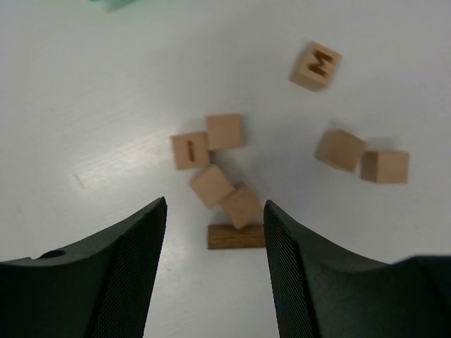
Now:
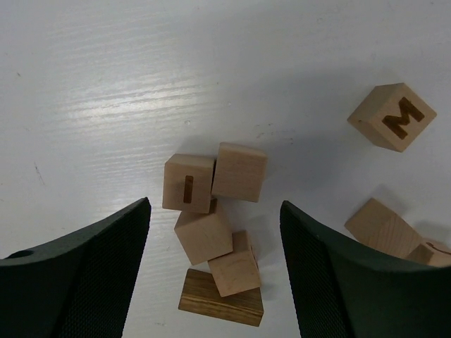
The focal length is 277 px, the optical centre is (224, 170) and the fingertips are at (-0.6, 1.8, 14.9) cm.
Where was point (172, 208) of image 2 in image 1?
[183, 168]
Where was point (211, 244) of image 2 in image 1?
[218, 189]
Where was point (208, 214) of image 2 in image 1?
[210, 165]
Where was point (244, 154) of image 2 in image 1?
[223, 116]
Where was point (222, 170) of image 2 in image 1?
[211, 132]
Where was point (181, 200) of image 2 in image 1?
[188, 160]
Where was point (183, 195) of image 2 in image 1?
[188, 156]
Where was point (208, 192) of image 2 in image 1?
[205, 149]
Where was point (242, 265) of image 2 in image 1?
[245, 199]
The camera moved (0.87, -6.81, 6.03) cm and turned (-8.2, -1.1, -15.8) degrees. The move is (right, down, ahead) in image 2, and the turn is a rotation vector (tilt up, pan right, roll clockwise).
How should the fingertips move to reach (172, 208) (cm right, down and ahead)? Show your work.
Match in image 1: (183, 168)
Lens distortion: small
With the camera's turn undone = (183, 168) rotated by (8.2, 1.1, 15.8) degrees = (195, 118)
Disparity in y = 118 - 208 = -90 px
Pixels from centre = 118 - 170 = -52 px
Depth = (focal length * move down - pixels from centre * move ahead) / disparity = (277 * (-6.81) - (-52) * 6.03) / (-90) = (-1886.37 - (-313.56)) / (-90) = -1572.81 / (-90) = 17.5 cm
Right of the camera = (x - centre x) * depth / focal length = (172 - 224) * 17.5 / 277 = -3.3 cm
Down from the camera = (y - centre y) * depth / focal length = (208 - 170) * 17.5 / 277 = 2.4 cm
Offset = (right, down, depth) - fingertips = (-3.3, 2.4, 17.5) - (-0.6, 1.8, 14.9) = (-2.7, 0.6, 2.6) cm
Between the fingers? no
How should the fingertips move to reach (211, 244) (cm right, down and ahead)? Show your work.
Match in image 1: (218, 189)
Lens distortion: small
With the camera's turn undone = (218, 189) rotated by (8.2, 1.1, 15.8) degrees = (224, 148)
Disparity in y = 148 - 244 = -96 px
Pixels from centre = 148 - 170 = -22 px
Depth = (focal length * move down - pixels from centre * move ahead) / disparity = (277 * (-6.81) - (-22) * 6.03) / (-96) = (-1886.37 - (-132.66)) / (-96) = -1753.71 / (-96) = 18.3 cm
Right of the camera = (x - centre x) * depth / focal length = (211 - 224) * 18.3 / 277 = -0.9 cm
Down from the camera = (y - centre y) * depth / focal length = (244 - 170) * 18.3 / 277 = 4.9 cm
Offset = (right, down, depth) - fingertips = (-0.9, 4.9, 18.3) - (-0.6, 1.8, 14.9) = (-0.3, 3.1, 3.4) cm
Between the fingers? no
